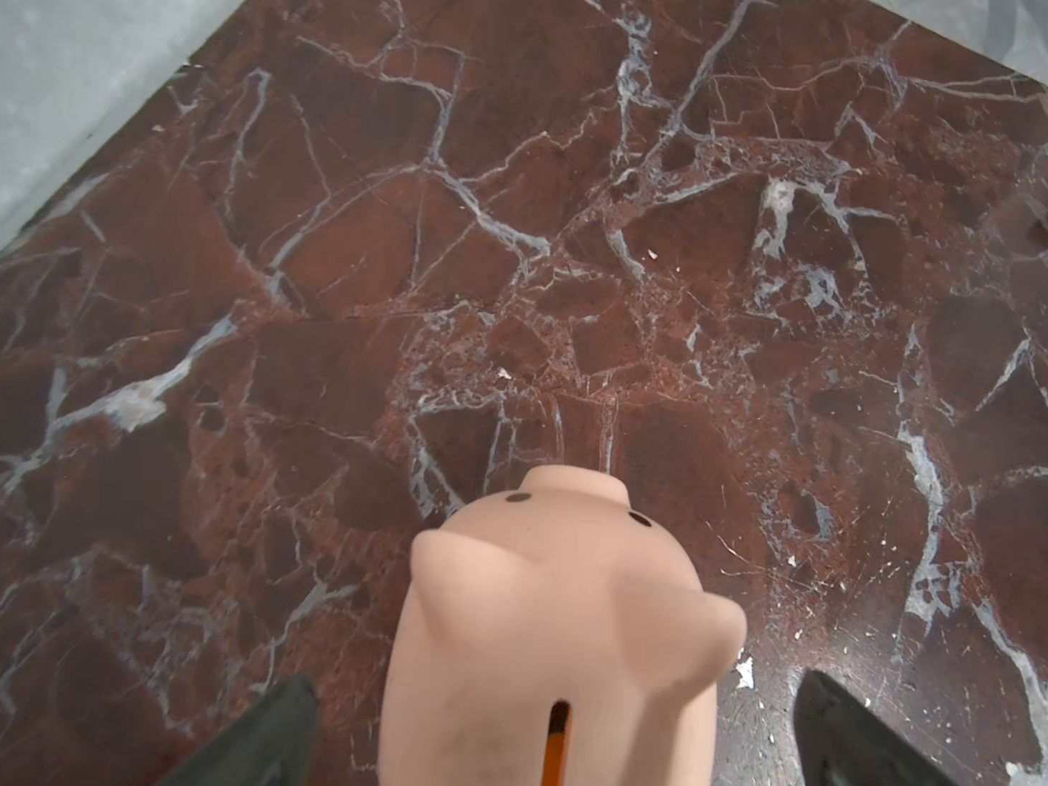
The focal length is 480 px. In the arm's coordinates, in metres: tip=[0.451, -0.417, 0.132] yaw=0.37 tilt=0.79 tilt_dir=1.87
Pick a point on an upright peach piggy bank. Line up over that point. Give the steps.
Upright peach piggy bank: at (553, 669)
Going straight down, the gripper lands at: (549, 685)
Gap right in the picture ≈ 0.001 m
Gap up in the picture ≈ 0.004 m
Picture right, in the arm's axes = (cos(yaw), sin(yaw)) = (cos(0.37), sin(0.37)) = (0.932, 0.362)
Picture up, in the arm's axes = (-sin(yaw), cos(yaw)) = (-0.362, 0.932)
Move = gap right × picture right + gap up × picture up = 0.001 × (0.932, 0.362) + 0.004 × (-0.362, 0.932) = (-0.001, 0.004) m
New position = tip + move = (0.451, -0.417) + (-0.001, 0.004) = (0.450, -0.413) m
Length of the move = √((-0.001)² + 0.004²) = 0.004 m
Lined up already (within 0.02 m)? 0.004 < 0.02, so yes
